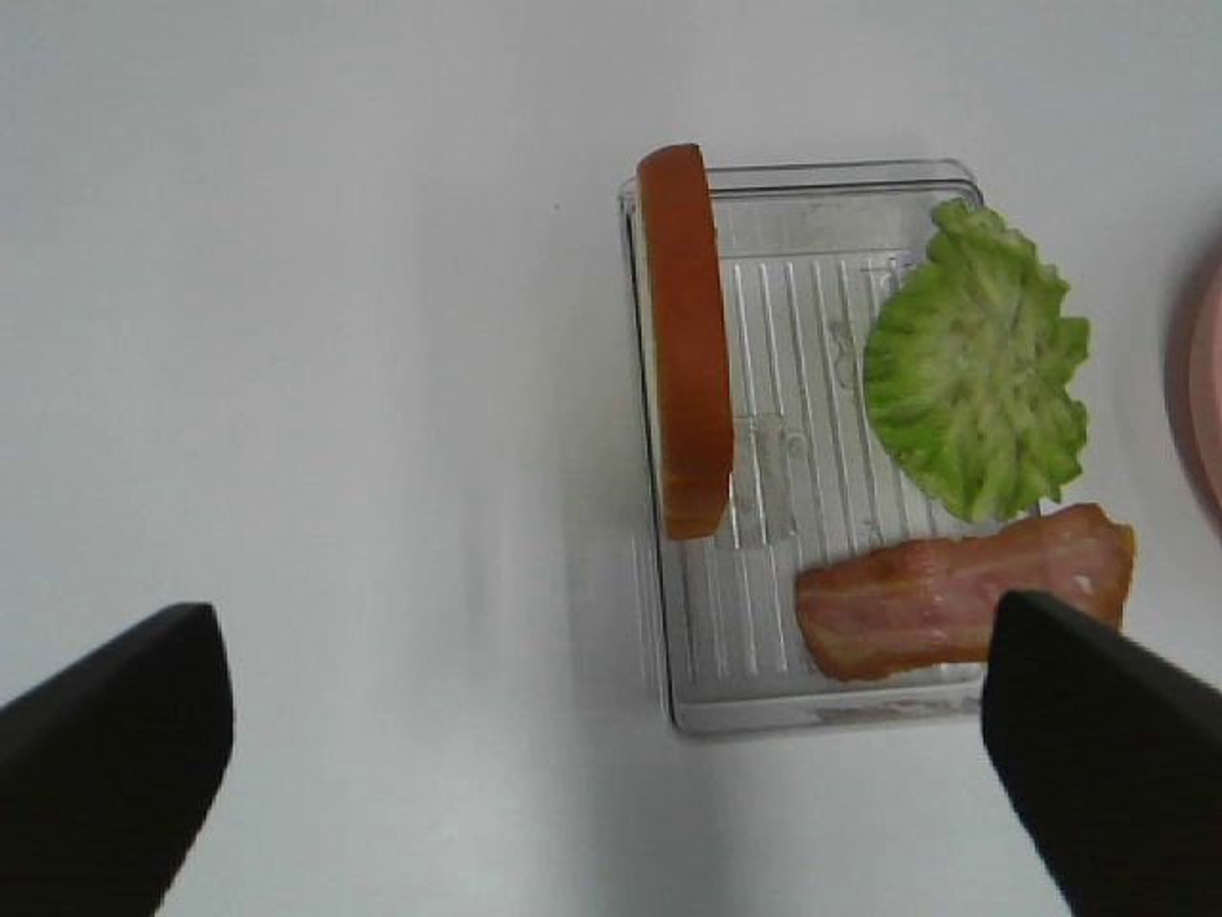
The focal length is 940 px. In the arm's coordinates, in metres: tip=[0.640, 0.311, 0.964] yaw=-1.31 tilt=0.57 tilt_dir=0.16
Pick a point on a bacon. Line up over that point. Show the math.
Bacon: at (884, 612)
Spot straight below the gripper: (551, 628)
Offset right in the picture ≈ 0.124 m
Offset up in the picture ≈ 0.007 m
Picture right, in the arm's axes = (cos(yaw), sin(yaw)) = (cos(-1.31), sin(-1.31)) = (0.258, -0.966)
Picture up, in the arm's axes = (-sin(yaw), cos(yaw)) = (0.966, 0.258)
Move = offset right × picture right + offset up × picture up = 0.124 × (0.258, -0.966) + 0.007 × (0.966, 0.258) = (0.039, -0.118) m
New position = tip + move = (0.640, 0.311) + (0.039, -0.118) = (0.679, 0.193) m
Distance to move = √(0.039² + (-0.118)²) = 0.124 m
Lined up before the move (within 0.02 m)? 0.124 ≥ 0.02, so no
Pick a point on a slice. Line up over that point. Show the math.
Slice: at (676, 211)
Spot straight below the gripper: (551, 628)
Offset right in the picture ≈ 0.027 m
Offset up in the picture ≈ 0.111 m
Picture right, in the arm's axes = (cos(yaw), sin(yaw)) = (cos(-1.31), sin(-1.31)) = (0.258, -0.966)
Picture up, in the arm's axes = (-sin(yaw), cos(yaw)) = (0.966, 0.258)
Move = offset right × picture right + offset up × picture up = 0.027 × (0.258, -0.966) + 0.111 × (0.966, 0.258) = (0.114, 0.003) m
New position = tip + move = (0.640, 0.311) + (0.114, 0.003) = (0.754, 0.314) m
Distance to move = √(0.114² + 0.003²) = 0.114 m
Lined up before the move (within 0.02 m)? 0.114 ≥ 0.02, so no
